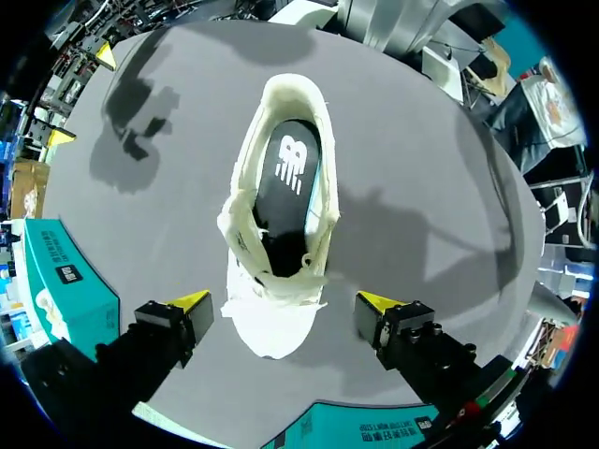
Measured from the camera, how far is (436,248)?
232 millimetres

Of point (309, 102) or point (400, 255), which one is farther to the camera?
point (400, 255)

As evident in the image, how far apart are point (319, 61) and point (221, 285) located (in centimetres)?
36.7

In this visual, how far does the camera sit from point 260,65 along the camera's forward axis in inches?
9.39

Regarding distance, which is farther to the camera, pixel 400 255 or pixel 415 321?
pixel 400 255

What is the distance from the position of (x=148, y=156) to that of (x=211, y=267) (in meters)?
0.21

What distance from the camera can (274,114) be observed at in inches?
6.57

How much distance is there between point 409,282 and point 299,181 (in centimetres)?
20.3

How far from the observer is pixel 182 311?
0.234 feet

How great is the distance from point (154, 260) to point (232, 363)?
196mm

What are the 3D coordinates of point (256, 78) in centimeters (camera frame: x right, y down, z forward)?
(-5.4, -22.1, 23.9)

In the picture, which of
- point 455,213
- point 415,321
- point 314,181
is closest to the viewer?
point 415,321

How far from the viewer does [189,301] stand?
0.272ft

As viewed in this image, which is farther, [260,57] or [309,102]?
[260,57]

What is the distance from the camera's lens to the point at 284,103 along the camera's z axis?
0.15m

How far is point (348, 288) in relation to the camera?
0.772 ft

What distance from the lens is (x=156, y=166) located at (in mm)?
242

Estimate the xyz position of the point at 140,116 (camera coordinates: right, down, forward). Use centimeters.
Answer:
(-27.9, -19.7, 24.3)

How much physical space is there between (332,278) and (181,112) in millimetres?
332

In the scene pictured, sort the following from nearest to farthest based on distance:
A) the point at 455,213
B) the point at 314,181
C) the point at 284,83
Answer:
1. the point at 284,83
2. the point at 314,181
3. the point at 455,213

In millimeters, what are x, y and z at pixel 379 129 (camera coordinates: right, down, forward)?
(121, -130, 234)

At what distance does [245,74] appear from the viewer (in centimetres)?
23.9

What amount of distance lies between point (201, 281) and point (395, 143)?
326 millimetres
